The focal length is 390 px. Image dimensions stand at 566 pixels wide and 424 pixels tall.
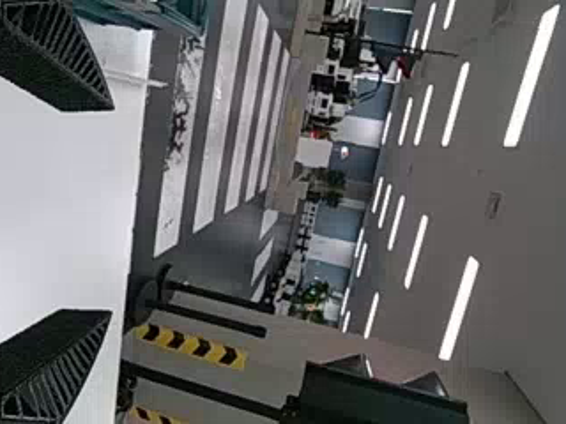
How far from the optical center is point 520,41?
13.890 ft

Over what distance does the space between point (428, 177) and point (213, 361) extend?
5.49 meters

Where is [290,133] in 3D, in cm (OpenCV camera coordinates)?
(13.0, -150.0, 733.6)

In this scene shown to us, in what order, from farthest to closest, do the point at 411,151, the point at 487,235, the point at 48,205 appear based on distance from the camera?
the point at 411,151
the point at 487,235
the point at 48,205

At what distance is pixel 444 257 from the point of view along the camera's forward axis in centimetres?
509.7

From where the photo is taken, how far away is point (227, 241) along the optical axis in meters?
4.72

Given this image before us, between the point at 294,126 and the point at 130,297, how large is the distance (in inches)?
223.23

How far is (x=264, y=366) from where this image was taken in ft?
8.36

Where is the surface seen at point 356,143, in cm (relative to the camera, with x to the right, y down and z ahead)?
(244.5, -231.7, 1326.8)

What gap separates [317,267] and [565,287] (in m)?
11.46

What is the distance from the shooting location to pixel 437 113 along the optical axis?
719.8 centimetres

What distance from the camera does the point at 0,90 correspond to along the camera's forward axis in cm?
38.7

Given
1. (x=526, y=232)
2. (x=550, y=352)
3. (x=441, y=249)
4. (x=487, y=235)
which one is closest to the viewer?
(x=550, y=352)

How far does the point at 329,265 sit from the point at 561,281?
37.120 ft

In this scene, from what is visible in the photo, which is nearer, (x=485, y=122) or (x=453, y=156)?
(x=485, y=122)

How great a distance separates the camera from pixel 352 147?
13310 mm

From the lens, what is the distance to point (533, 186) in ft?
10.90

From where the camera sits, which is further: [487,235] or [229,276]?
[229,276]

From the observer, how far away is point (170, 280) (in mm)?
3061

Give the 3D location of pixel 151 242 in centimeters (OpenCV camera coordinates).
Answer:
(-91.5, 21.4, 258.7)

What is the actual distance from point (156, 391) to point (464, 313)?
122.21 inches

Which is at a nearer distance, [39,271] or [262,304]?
[39,271]

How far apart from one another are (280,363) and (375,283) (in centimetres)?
727.5
